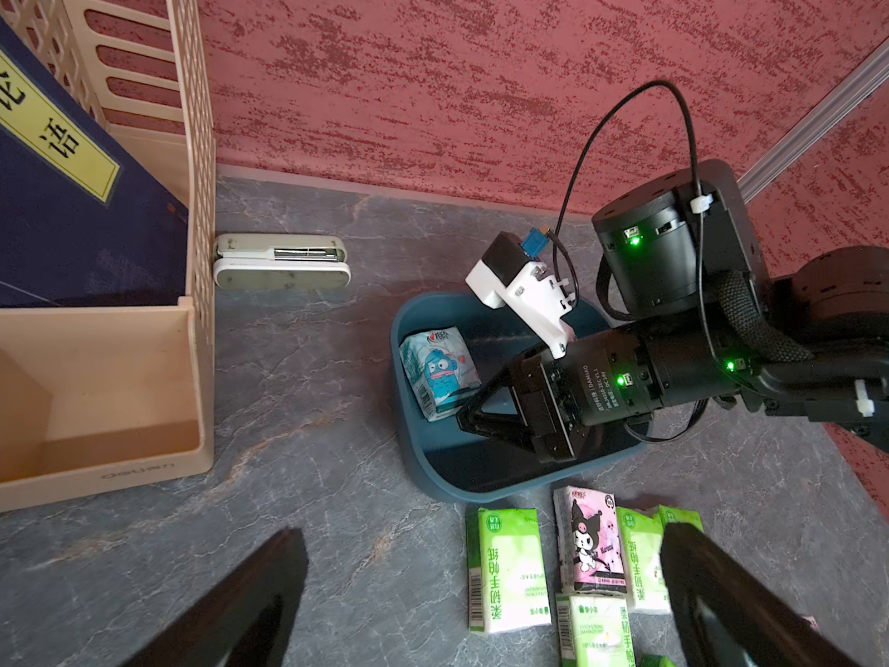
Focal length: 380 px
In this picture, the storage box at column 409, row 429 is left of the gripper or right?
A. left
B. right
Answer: A
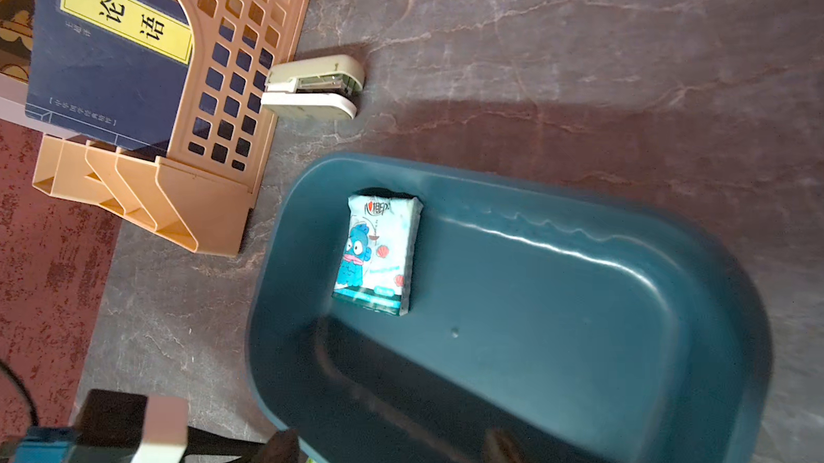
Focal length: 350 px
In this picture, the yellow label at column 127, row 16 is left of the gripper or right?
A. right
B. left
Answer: B
